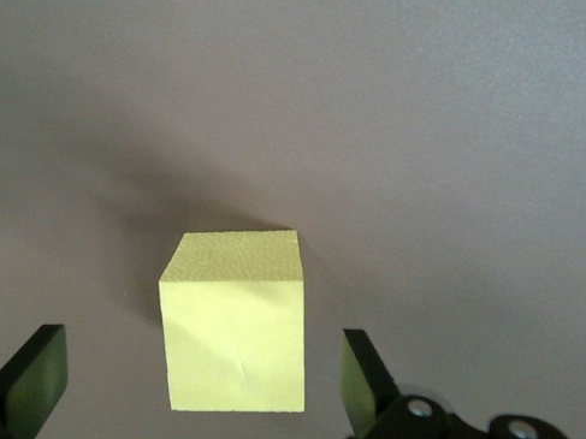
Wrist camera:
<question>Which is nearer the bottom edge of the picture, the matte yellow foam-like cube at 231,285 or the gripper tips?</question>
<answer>The gripper tips are nearer the bottom of the picture than the matte yellow foam-like cube at 231,285.</answer>
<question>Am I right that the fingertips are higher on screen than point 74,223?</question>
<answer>No.</answer>
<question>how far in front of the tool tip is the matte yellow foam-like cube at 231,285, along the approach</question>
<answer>2.7cm more.</answer>
